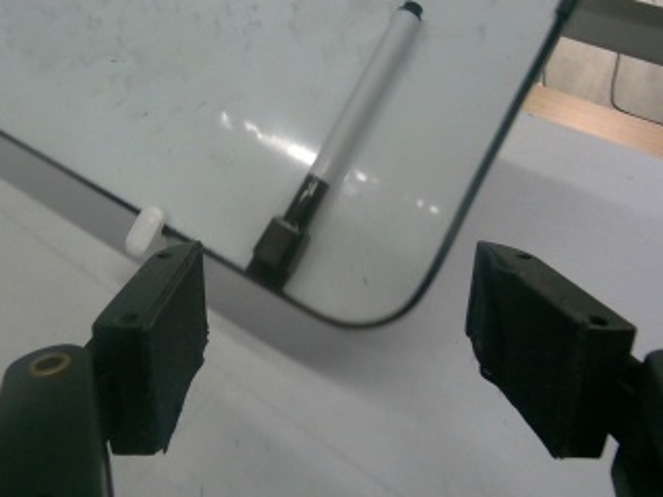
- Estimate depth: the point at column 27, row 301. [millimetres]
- 198 mm.
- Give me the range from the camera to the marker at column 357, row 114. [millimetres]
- 179 mm.
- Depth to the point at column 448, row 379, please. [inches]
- 7.8 in.
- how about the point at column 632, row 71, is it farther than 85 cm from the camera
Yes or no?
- Yes.
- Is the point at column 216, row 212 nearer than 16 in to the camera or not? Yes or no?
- Yes.
